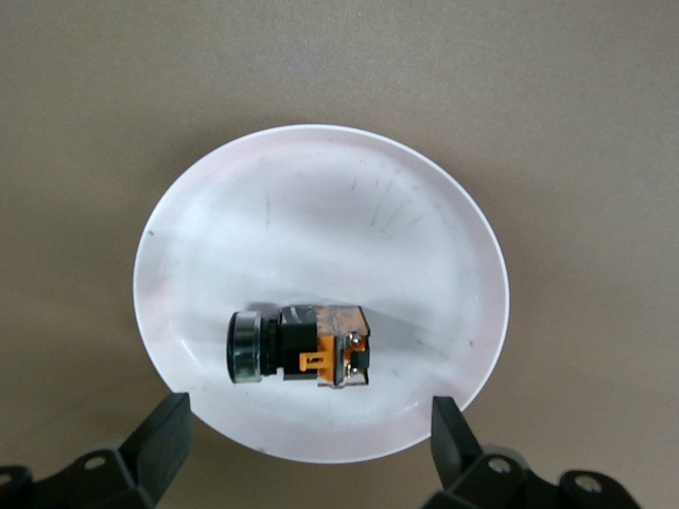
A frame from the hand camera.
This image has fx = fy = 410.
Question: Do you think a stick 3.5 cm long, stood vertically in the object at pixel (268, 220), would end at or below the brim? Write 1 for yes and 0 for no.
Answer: 0

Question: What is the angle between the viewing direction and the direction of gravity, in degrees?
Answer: ~20°

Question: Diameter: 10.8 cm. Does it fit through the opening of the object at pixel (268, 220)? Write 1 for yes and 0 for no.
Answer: 1

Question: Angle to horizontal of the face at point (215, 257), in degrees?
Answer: ~6°

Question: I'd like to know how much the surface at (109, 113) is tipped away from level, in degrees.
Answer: ~0°

